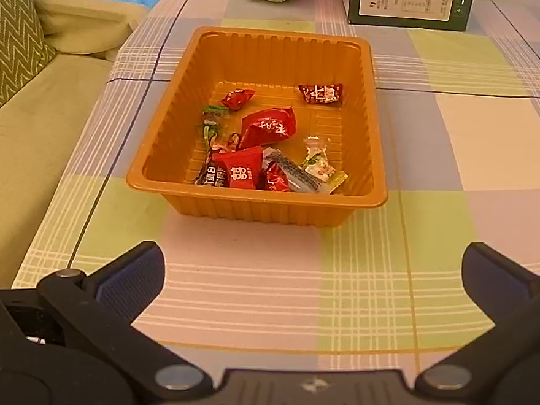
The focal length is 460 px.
Q1. width of the orange tray seen at column 221, row 61? Round it. Tell me briefly.
A1. Best guess: 9 inches.

Q2. How much distance separates the camera from the orange tray seen at column 221, row 61? Round it. Tell me briefly.
A2. Roughly 22 inches from the viewpoint.

